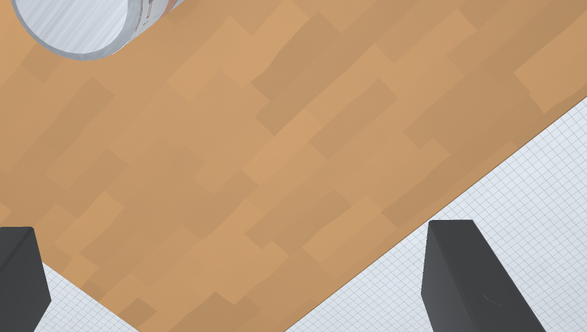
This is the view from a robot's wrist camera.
[request] Not the pixel distance, the real one: how far is the point at 131,142 from the point at 145,171?
[reply] 2.4 centimeters
[request] Not the pixel distance, the real one: how far is the point at 579,140 from the point at 469,66?
[A] 158.1 centimeters
[B] 80.5 centimeters
[reply] B
[request] Not the pixel distance, the real one: how far is the point at 116,135 from the point at 289,4?
[A] 15.0 centimeters
[B] 7.1 centimeters
[reply] A
[request] distance from camera to the point at 469,66?
[A] 21.2 centimeters
[B] 36.6 centimeters
[reply] B
[request] Which has more distance from the camera: the point at 493,203 or the point at 289,4?
[A] the point at 493,203
[B] the point at 289,4
[reply] A
[request] What's the depth of the point at 131,142 in this frame?
[A] 39.4 centimeters
[B] 180.1 centimeters
[C] 84.3 centimeters
[reply] A
[request] Of the point at 116,135 and the point at 579,140, which lies nearer to the camera?
[A] the point at 116,135
[B] the point at 579,140
[reply] A
[request] Depth reading at the point at 145,171?
[A] 25.0 centimeters
[B] 40.4 centimeters
[reply] B
